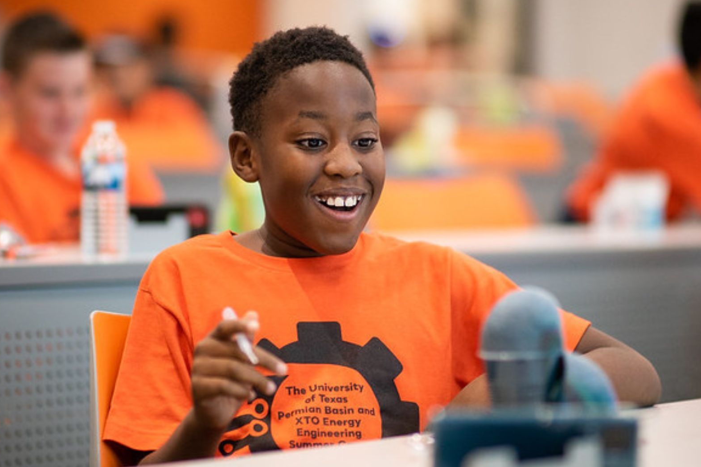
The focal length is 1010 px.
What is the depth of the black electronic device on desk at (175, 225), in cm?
254.9
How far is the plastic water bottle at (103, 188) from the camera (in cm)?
242.6
